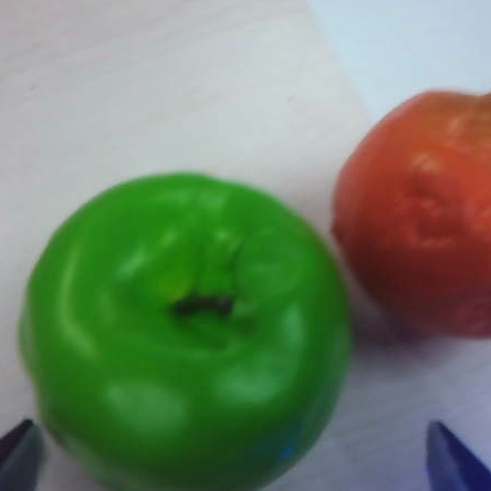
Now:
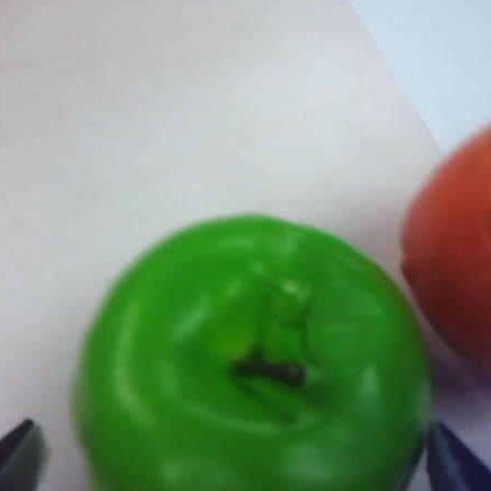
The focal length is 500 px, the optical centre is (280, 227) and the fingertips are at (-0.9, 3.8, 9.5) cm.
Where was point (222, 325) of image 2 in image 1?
[160, 269]
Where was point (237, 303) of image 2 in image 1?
[174, 250]
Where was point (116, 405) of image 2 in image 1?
[59, 335]
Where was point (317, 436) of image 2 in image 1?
[245, 360]
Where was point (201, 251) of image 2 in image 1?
[139, 202]
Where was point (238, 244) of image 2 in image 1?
[173, 197]
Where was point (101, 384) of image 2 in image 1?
[45, 317]
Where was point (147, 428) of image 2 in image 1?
[88, 354]
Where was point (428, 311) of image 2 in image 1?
[354, 266]
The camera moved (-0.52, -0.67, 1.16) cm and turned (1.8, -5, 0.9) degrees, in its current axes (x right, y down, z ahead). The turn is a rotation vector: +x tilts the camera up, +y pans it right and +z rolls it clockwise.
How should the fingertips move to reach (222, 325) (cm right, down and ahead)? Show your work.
Match in image 1: (160, 269)
Lens distortion: small
Without the rotation = (160, 269) rotated by (-1.8, 5, -0.9) degrees = (206, 286)
Disparity in y = 286 - 325 = -39 px
Pixels from centre = 286 - 227 = 59 px
Depth = (focal length * move down - pixels from centre * move ahead) / disparity = (500 * (-0.67) - 59 * 1.16) / (-39) = (-335 - 68.44) / (-39) = -403.44 / (-39) = 10.3 cm
Right of the camera = (x - centre x) * depth / focal length = (222 - 280) * 10.3 / 500 = -1.2 cm
Down from the camera = (y - centre y) * depth / focal length = (325 - 227) * 10.3 / 500 = 2.0 cm
From the fingertips = (right, down, depth) - fingertips = (-1.2, 2.0, 10.3) - (-0.9, 3.8, 9.5) = (-0.3, -1.8, 0.8) cm
Between the fingers? no
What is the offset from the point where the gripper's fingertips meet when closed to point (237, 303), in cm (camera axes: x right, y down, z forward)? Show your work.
Match in image 1: (174, 250)
Lens distortion: small
Without the rotation = (174, 250) rotated by (-1.8, 5, -0.9) degrees = (219, 267)
Disparity in y = 267 - 303 = -36 px
Pixels from centre = 267 - 227 = 40 px
Depth = (focal length * move down - pixels from centre * move ahead) / disparity = (500 * (-0.67) - 40 * 1.16) / (-36) = (-335 - 46.4) / (-36) = -381.4 / (-36) = 10.6 cm
Right of the camera = (x - centre x) * depth / focal length = (237 - 280) * 10.6 / 500 = -0.9 cm
Down from the camera = (y - centre y) * depth / focal length = (303 - 227) * 10.6 / 500 = 1.6 cm
From the fingertips = (right, down, depth) - fingertips = (-0.9, 1.6, 10.6) - (-0.9, 3.8, 9.5) = (0.0, -2.2, 1.1) cm
Between the fingers? no
